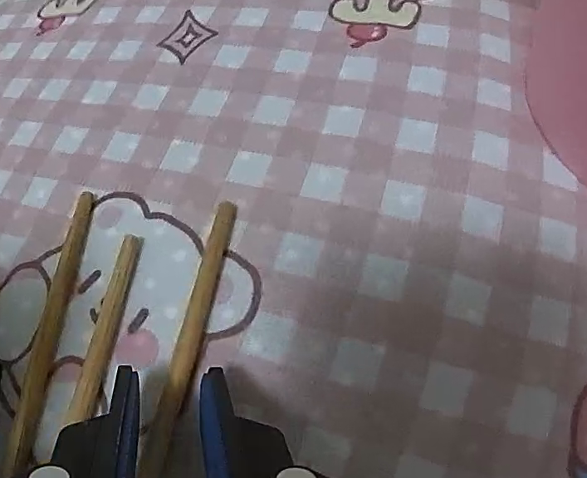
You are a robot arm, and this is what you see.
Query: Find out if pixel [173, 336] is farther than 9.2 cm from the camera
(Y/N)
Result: Y
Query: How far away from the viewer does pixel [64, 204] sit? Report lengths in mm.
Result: In this image, the depth of pixel [64, 204] is roughly 157 mm.
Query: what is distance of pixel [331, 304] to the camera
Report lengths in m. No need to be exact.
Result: The range from the camera to pixel [331, 304] is 0.13 m.
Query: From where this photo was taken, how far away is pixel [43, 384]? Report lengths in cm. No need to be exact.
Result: The depth of pixel [43, 384] is 13 cm.
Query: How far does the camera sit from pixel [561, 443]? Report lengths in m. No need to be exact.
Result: Pixel [561, 443] sits 0.11 m from the camera.
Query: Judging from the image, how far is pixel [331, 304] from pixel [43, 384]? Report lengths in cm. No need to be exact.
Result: Between pixel [331, 304] and pixel [43, 384], the distance is 8 cm.
